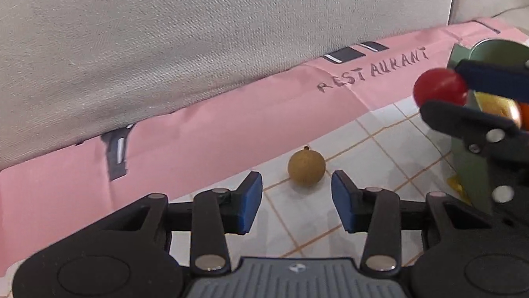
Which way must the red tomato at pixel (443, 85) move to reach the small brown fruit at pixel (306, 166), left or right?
left
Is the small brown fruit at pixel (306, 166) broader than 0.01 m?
yes
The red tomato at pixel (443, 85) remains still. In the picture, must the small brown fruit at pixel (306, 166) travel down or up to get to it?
up
